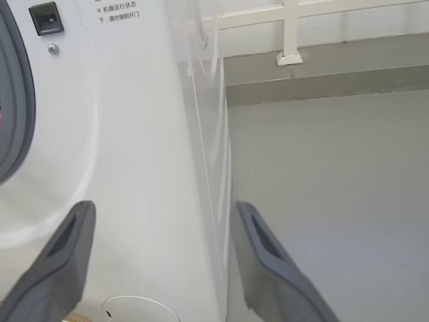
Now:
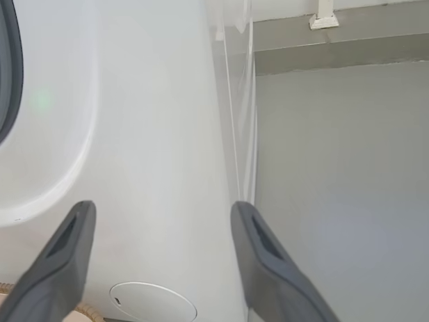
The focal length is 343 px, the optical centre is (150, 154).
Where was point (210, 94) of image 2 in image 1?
[185, 141]
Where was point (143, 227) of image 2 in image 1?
[133, 246]
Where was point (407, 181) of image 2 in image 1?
[363, 202]
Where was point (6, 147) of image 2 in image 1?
[16, 179]
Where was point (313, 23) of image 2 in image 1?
[280, 60]
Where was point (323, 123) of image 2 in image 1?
[291, 150]
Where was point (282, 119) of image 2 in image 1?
[255, 147]
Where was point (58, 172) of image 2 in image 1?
[60, 200]
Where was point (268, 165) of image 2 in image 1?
[242, 188]
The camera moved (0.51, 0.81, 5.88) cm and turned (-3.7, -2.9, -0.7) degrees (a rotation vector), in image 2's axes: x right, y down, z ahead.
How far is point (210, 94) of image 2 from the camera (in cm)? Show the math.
Same point in image 1: (185, 141)
Lens distortion: small
Corrected for the turn = (185, 141) rotated by (3.7, 2.9, 0.7) degrees = (203, 119)
Shift in y = 119 − 94 = 25 px
Pixels from centre = 119 − 154 = -35 px
Depth = (focal length × move down − pixels from centre × move ahead) ÷ shift = (343 × 0.81 − (-35) × 5.88) ÷ 25 = (277.83 − (-205.8)) ÷ 25 = 483.63 ÷ 25 = 19.3 cm
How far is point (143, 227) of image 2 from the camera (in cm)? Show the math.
Same point in image 1: (133, 246)
Lens distortion: small
Corrected for the turn = (133, 246) rotated by (3.7, 2.9, 0.7) degrees = (150, 222)
Shift in x = 150 − 143 = 7 px, too small to triangulate
Estimated depth ≈ 28.4 cm
